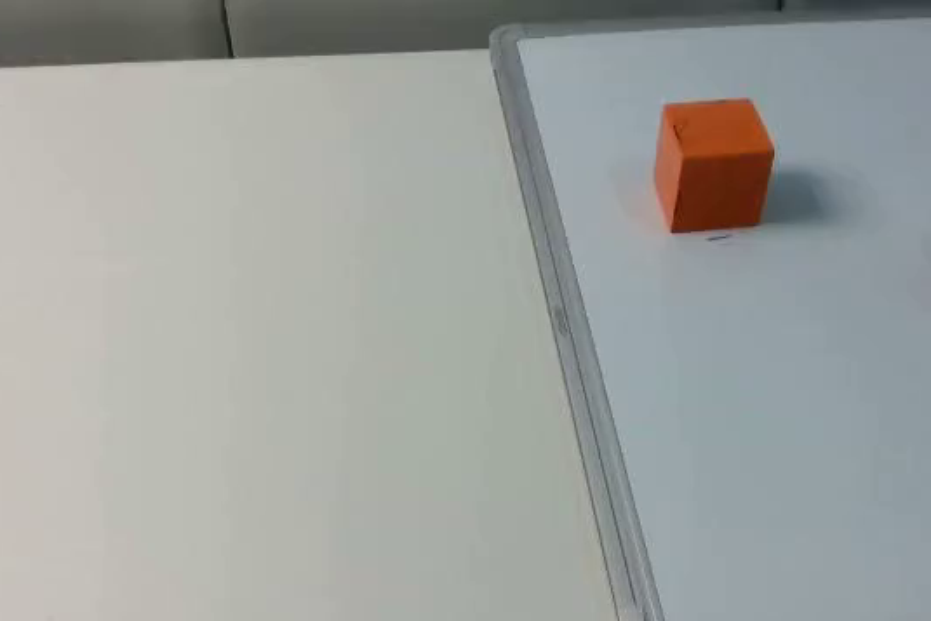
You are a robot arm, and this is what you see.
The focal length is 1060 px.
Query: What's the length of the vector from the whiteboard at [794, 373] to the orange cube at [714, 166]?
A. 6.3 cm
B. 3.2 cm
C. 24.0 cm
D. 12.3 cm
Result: D.
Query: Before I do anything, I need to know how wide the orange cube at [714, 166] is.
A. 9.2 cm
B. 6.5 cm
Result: B.
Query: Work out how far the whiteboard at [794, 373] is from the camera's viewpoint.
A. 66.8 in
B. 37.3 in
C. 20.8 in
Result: C.
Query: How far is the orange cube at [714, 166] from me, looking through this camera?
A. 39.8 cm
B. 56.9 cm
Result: B.
